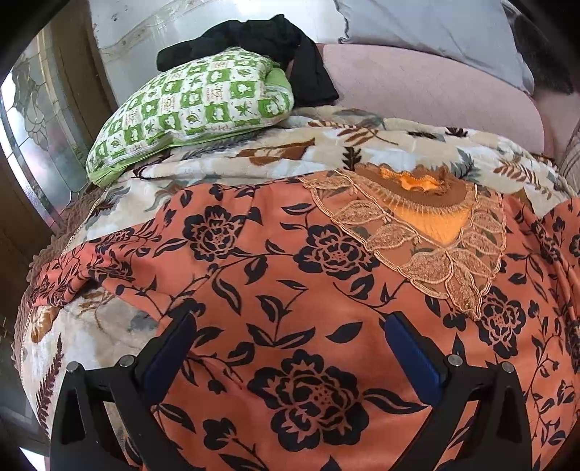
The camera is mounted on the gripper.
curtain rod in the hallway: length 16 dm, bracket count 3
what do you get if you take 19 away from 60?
41
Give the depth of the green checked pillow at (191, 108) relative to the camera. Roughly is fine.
In this image, the depth of the green checked pillow at (191, 108) is roughly 309 millimeters.
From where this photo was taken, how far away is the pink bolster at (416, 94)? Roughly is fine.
The pink bolster at (416, 94) has a depth from the camera of 323 millimeters.
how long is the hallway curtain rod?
16 dm
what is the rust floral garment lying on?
the rust floral garment is lying on the cream leaf-print fabric.
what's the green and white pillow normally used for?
resting your head on
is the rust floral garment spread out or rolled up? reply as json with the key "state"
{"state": "spread out"}
